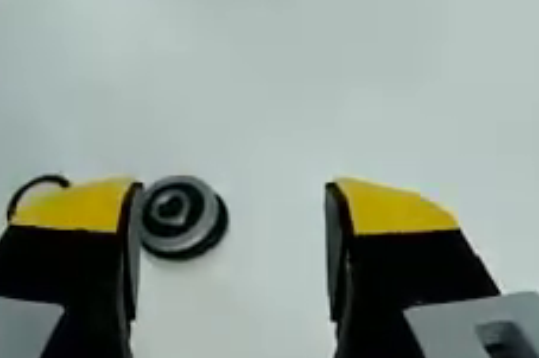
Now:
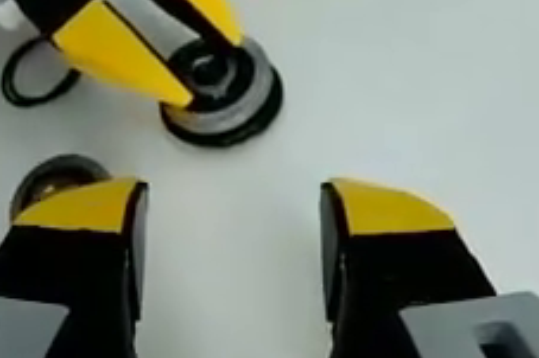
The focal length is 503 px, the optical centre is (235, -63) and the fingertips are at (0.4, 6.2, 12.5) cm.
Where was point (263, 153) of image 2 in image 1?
[218, 261]
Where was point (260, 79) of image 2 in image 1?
[209, 209]
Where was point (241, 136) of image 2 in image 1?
[200, 249]
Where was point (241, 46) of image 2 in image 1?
[192, 184]
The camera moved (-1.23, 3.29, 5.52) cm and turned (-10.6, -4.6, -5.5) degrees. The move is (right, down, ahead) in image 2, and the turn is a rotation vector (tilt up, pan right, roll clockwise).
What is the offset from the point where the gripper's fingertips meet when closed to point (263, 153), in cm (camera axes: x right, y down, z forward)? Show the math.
Same point in image 1: (218, 261)
Lens distortion: too large to triangulate
Depth ≈ 16.0 cm
Right of the camera ≈ 0.9 cm
Down from the camera ≈ 7.4 cm
Offset = (right, down, depth) − fingertips = (0.9, 7.4, 16.0) − (0.4, 6.2, 12.5) = (0.5, 1.2, 3.5) cm
Is that point where the fingertips would close? no
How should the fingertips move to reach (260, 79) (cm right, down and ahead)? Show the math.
Same point in image 1: (209, 209)
Lens distortion: too large to triangulate
Depth ≈ 16.4 cm
Right of the camera ≈ 0.8 cm
Down from the camera ≈ 4.8 cm
Offset = (right, down, depth) − fingertips = (0.8, 4.8, 16.4) − (0.4, 6.2, 12.5) = (0.4, -1.4, 3.9) cm
Is that point where the fingertips would close? no
